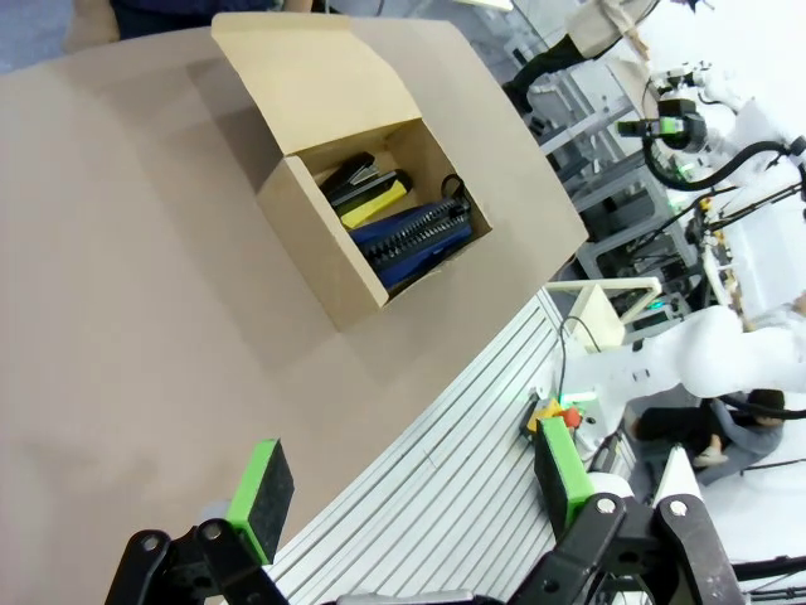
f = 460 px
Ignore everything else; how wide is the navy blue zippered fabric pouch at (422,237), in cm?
7 centimetres
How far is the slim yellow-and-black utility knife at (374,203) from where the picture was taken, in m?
0.58 metres
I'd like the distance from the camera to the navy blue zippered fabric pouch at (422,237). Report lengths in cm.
50 centimetres
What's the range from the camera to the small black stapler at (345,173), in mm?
561 millimetres
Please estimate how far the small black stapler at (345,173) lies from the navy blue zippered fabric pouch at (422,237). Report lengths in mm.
148 millimetres
